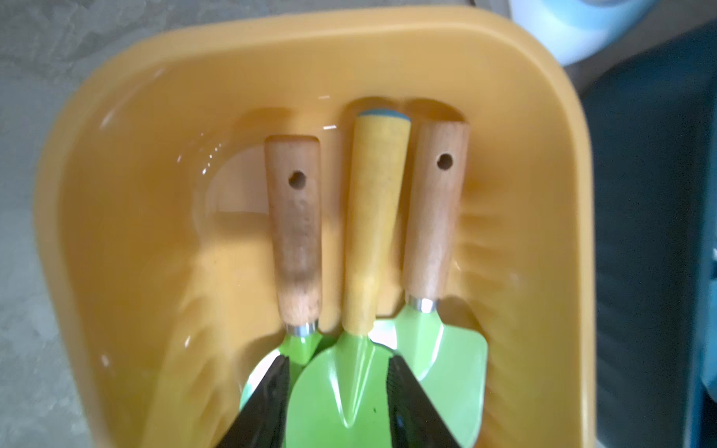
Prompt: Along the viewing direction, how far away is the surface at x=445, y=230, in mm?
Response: Looks like 124 millimeters.

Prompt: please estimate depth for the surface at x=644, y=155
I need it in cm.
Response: About 11.6 centimeters from the camera.

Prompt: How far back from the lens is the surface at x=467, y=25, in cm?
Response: The camera is 7.5 centimeters from the surface at x=467, y=25.

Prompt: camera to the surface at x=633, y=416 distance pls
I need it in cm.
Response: 13.7 centimeters, roughly.

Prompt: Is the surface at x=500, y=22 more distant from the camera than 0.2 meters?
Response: No.

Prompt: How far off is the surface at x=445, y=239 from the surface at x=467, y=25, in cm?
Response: Roughly 7.8 centimeters in a straight line.

